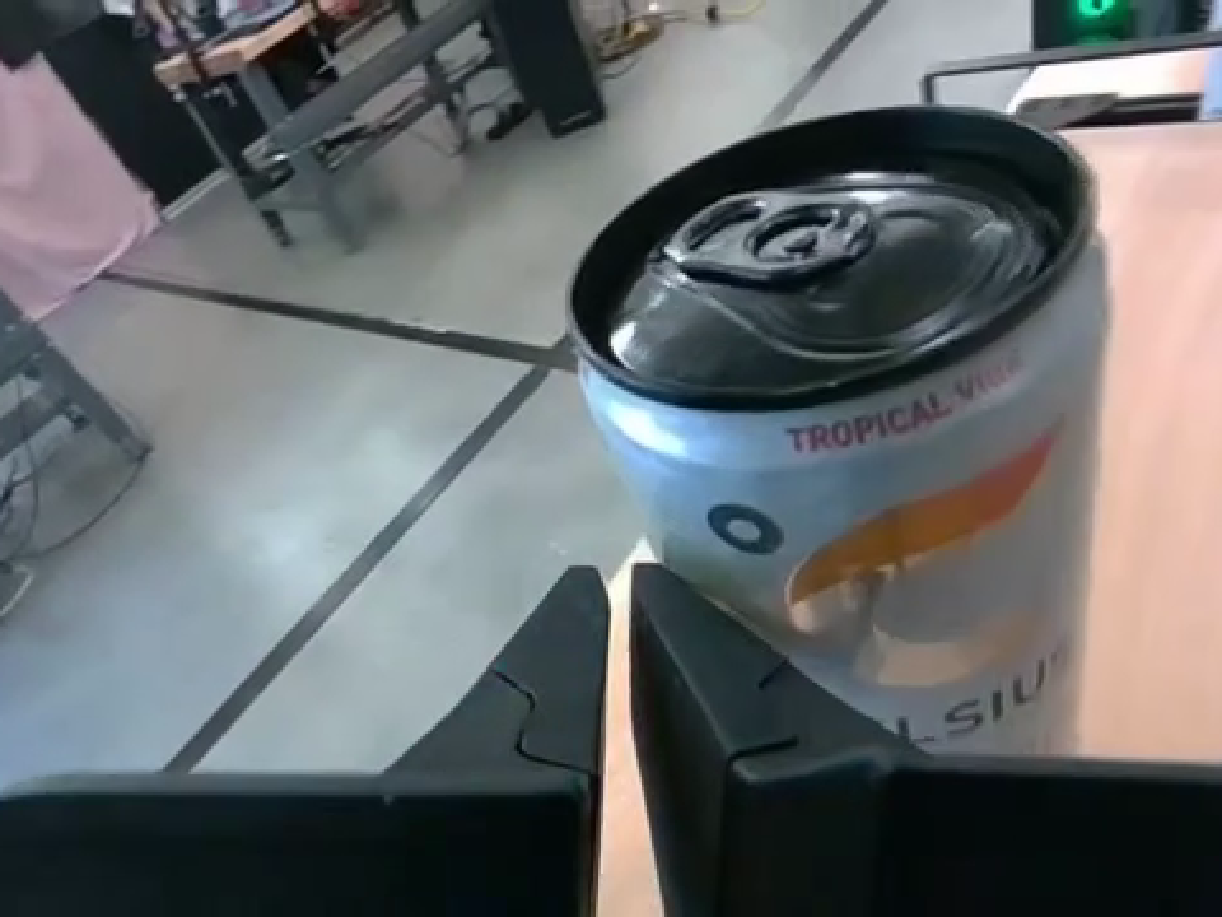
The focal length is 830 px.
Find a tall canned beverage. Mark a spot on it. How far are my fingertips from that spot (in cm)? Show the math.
Where the fingertips would meet: at (608, 609), depth ~ 11.0 cm
Tall canned beverage: at (841, 294), depth ~ 9.2 cm
Ahead = object depth - fingertip depth = 9.2 - 11.0 = -1.8 cm
Right of the fingertips ~ 2.4 cm
Down from the fingertips ~ -3.8 cm
Total distance = sqrt(ahead**2 + right**2 + down**2) = sqrt((-1.8)**2 + 2.4**2 + (-3.8)**2) = 4.8 cm
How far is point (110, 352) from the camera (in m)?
3.517
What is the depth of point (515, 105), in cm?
356.9
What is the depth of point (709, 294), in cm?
10.1
